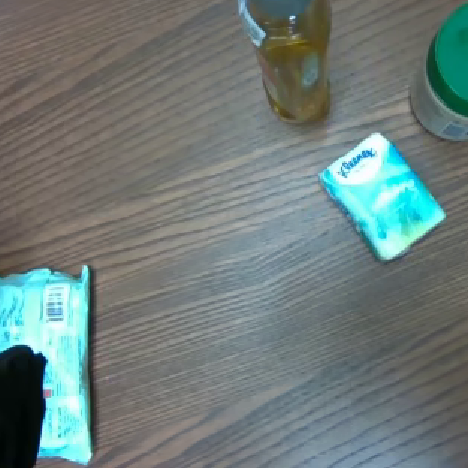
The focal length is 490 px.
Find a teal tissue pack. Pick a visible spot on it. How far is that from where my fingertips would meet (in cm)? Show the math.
Where the fingertips would meet: pixel (298, 375), depth: about 9.5 cm
Teal tissue pack: pixel (371, 183), depth: about 32.2 cm
Ahead = object depth - fingertip depth = 32.2 - 9.5 = 22.7 cm
Right of the fingertips: about 4.8 cm
Down from the fingertips: about -4.4 cm
Distance = sqrt(ahead^2 + right^2 + down^2) = sqrt(22.7^2 + 4.8^2 + (-4.4)^2) = 23.6 cm
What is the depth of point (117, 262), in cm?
35.3
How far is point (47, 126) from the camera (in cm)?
36.7
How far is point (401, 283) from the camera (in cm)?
34.1
